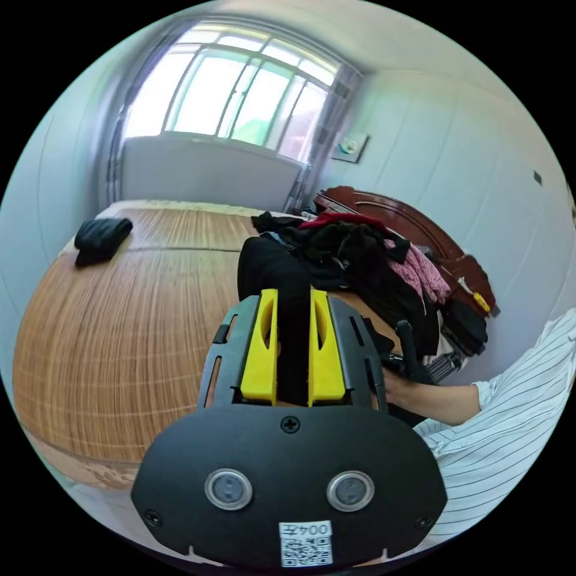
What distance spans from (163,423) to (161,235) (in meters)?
0.845

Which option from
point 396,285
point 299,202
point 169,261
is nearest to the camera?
point 169,261

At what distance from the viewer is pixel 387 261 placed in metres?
0.845

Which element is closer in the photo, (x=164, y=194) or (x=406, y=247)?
(x=406, y=247)

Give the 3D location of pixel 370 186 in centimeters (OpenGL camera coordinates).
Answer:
(92.8, 125.2, -162.3)

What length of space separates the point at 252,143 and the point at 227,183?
64.3 centimetres

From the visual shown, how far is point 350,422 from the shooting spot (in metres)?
0.046

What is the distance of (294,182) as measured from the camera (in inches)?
88.79

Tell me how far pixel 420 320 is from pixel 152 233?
1485mm

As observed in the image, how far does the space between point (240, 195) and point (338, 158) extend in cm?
149.5

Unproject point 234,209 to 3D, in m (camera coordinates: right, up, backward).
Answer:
(-0.507, 0.754, -1.374)

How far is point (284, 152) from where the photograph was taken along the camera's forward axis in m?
1.965

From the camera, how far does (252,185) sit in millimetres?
2034

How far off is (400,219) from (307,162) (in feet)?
5.399

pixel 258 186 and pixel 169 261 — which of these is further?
pixel 258 186

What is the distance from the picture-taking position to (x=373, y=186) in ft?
5.220

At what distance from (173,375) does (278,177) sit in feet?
8.496

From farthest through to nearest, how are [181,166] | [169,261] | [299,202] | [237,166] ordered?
[299,202], [237,166], [181,166], [169,261]

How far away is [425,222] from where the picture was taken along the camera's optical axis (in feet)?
3.808

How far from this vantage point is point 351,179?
1.822 metres

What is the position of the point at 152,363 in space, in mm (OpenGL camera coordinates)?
(-320, -161, -294)

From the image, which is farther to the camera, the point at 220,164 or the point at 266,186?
the point at 266,186

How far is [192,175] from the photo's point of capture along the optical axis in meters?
1.584
